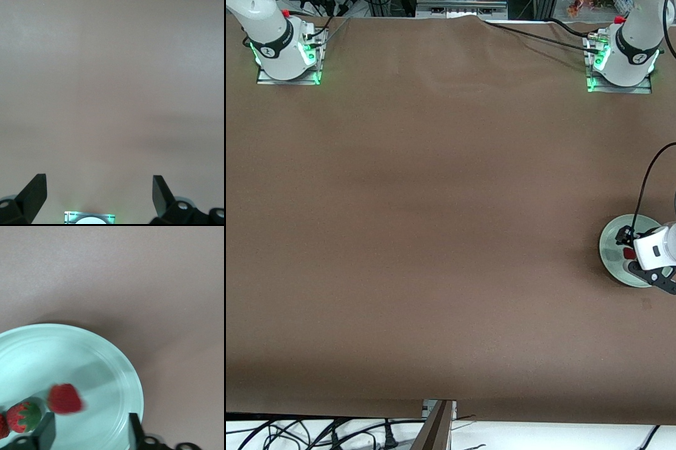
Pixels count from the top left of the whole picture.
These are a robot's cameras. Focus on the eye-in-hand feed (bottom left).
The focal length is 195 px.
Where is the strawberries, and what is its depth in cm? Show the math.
Position in the image: (64, 399)
Edges: (61, 383), (67, 414)
Span in the image = √((67 - 61)² + (414 - 383)²) = 32 px
True span ≈ 3.1 cm
Distance from the camera = focal length × true span / span in the image = 195 × 3.1 / 32 = 18.9 cm
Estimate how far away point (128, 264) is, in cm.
19.9
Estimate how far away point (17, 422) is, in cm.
19.6
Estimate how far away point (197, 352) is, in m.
0.24
